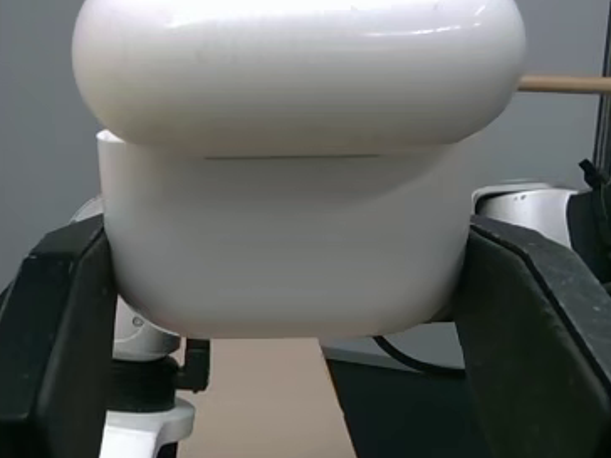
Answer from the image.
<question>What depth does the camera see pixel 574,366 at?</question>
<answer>0.068m</answer>
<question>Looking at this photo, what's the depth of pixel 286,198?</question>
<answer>0.086m</answer>
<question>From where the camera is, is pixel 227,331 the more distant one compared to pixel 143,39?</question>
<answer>yes</answer>
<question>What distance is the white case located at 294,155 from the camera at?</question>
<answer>0.081m</answer>
